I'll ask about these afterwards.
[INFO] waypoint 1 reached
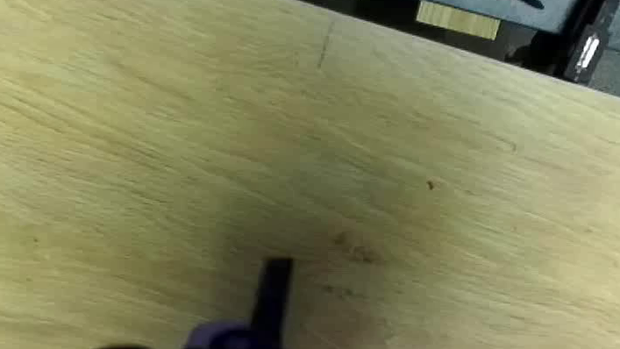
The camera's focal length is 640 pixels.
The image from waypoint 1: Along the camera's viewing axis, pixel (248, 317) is 0.374 m out.
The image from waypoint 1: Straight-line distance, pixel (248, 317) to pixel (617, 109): 0.234 m.
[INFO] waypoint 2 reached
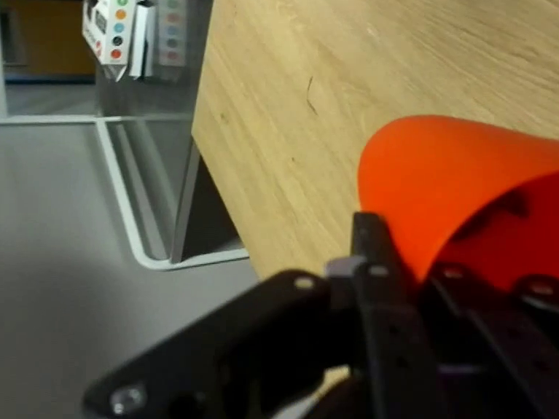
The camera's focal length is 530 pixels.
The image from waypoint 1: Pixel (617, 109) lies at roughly 0.337 m from the camera.
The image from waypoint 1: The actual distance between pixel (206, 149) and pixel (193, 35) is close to 0.060 m.
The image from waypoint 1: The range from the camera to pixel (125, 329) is 0.381 m.
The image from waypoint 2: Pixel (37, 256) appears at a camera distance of 1.255 m.
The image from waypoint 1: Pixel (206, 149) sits 0.355 m from the camera.
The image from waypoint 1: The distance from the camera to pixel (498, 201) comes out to 0.351 m.
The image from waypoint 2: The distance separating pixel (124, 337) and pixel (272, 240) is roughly 0.643 m.
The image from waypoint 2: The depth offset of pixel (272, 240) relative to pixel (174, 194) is -0.445 m.
